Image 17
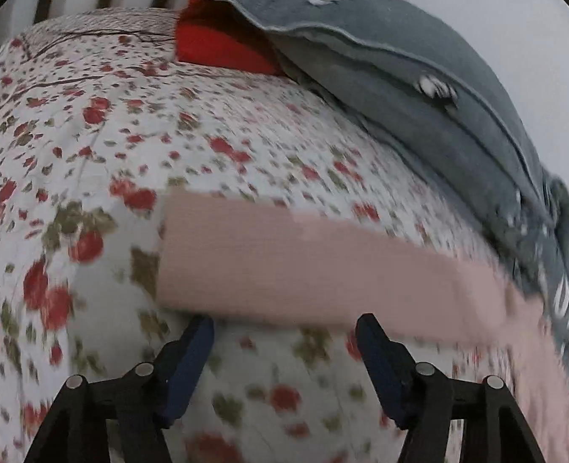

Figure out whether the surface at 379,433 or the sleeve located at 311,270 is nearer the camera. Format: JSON {"estimate": "surface at 379,433"}
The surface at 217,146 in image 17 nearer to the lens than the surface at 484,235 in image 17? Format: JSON {"estimate": true}
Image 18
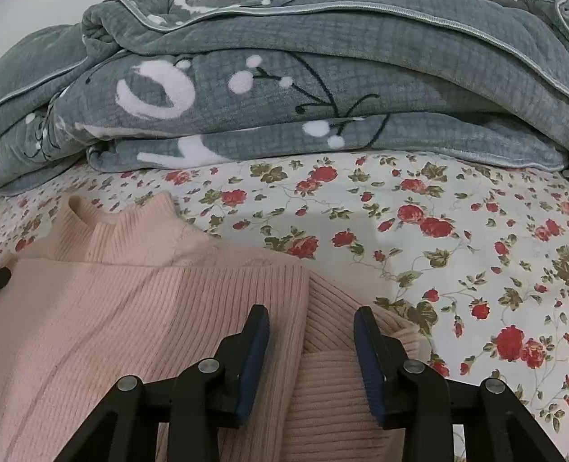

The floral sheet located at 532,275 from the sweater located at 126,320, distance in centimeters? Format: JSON {"estimate_cm": 24.4}
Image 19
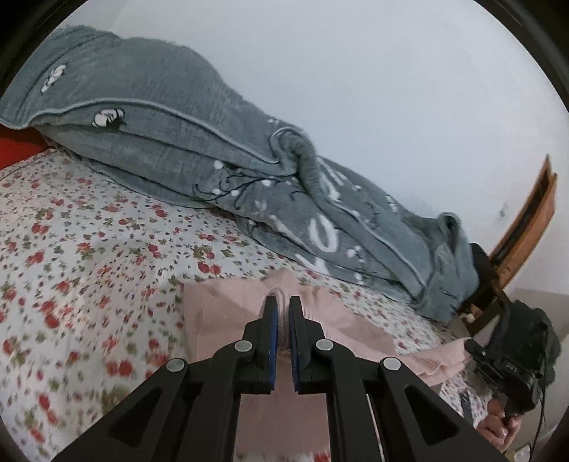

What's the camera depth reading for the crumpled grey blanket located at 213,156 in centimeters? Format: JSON {"estimate_cm": 36.9}
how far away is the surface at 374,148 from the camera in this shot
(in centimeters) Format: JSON {"estimate_cm": 69.5}
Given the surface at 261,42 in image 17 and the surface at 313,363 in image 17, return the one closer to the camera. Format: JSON {"estimate": "surface at 313,363 in image 17"}
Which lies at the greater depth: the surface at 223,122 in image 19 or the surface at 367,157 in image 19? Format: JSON {"estimate": "surface at 367,157 in image 19"}
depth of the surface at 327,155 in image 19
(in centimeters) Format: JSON {"estimate_cm": 70.7}
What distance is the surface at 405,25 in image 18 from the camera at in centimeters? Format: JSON {"estimate_cm": 16.1}
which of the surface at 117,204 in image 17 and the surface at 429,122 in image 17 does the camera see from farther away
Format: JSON {"estimate": "surface at 429,122 in image 17"}
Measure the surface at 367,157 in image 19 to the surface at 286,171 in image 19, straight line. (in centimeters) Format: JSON {"estimate_cm": 43.1}
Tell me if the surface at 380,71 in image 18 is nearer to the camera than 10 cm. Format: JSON {"estimate": false}
